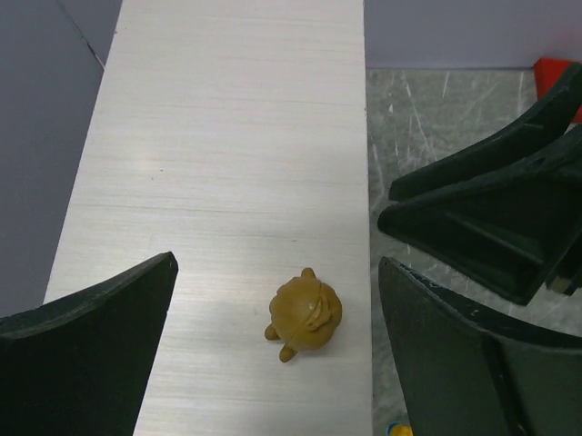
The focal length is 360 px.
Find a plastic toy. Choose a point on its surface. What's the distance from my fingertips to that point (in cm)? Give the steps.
Where the fingertips would meet: at (275, 262), depth ≈ 14.9 cm
Plastic toy: at (306, 306), depth ≈ 16.7 cm
Forward = object depth - fingertip depth = 16.7 - 14.9 = 1.8 cm
Right of the fingertips ≈ 1.4 cm
Down from the fingertips ≈ 2.3 cm
Total distance = sqrt(forward^2 + right^2 + down^2) = sqrt(1.8^2 + 1.4^2 + 2.3^2) = 3.2 cm
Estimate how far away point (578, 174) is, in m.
0.140
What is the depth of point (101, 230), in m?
0.229
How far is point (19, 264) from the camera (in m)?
0.442
